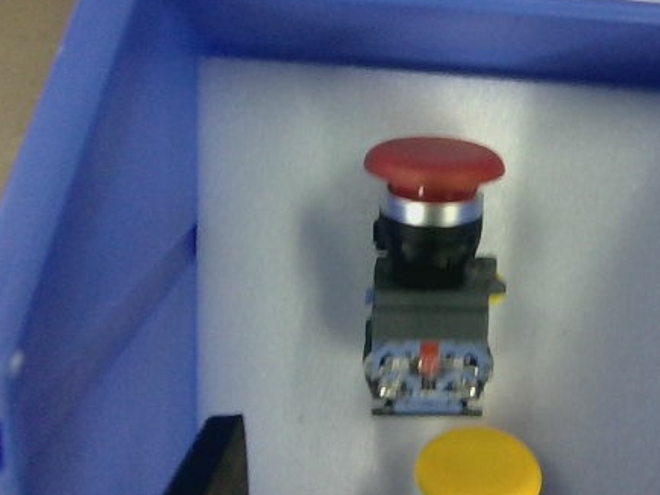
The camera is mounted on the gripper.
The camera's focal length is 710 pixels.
For this frame, decide whether the end effector is aligned with the yellow button to within 0.03 m. Reply YES or NO.

NO

How much farther forward along the gripper's axis is the yellow button than the fingertips, in m? Leave out the unit.

0.052

